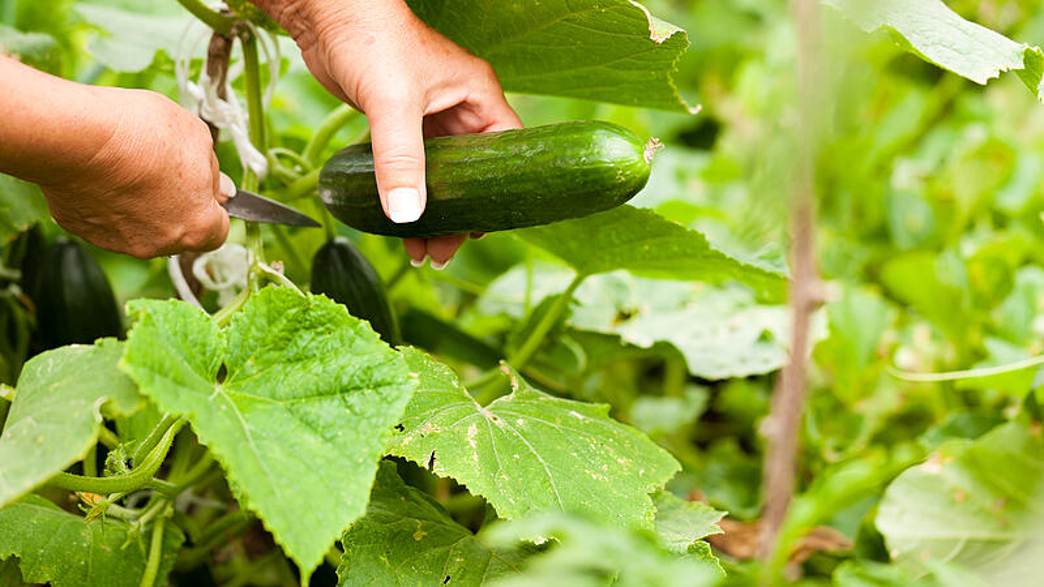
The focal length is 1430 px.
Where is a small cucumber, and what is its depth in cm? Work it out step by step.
Location: (499, 179)
Endpoints: (324, 200), (650, 161)
Apparent span = √((650 - 324)² + (200 - 161)²) = 328 px
True span ≈ 17.3 cm
Distance from the camera = focal length × true span / apparent span = 1430 × 17.3 / 328 = 75.4 cm
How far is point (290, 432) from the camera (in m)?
0.647
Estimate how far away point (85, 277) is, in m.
0.927
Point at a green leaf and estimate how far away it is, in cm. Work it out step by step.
Location: (278, 403)
Endpoints: (132, 301), (369, 487)
Apparent span = √((369 - 132)² + (487 - 301)²) = 301 px
True span ≈ 13.8 cm
Distance from the camera = focal length × true span / apparent span = 1430 × 13.8 / 301 = 65.6 cm
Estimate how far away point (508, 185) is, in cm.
74.7
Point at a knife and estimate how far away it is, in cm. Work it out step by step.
Location: (265, 210)
Endpoints: (226, 201), (320, 225)
Apparent span = √((320 - 226)² + (225 - 201)²) = 97 px
True span ≈ 5.5 cm
Distance from the camera = focal length × true span / apparent span = 1430 × 5.5 / 97 = 81.1 cm
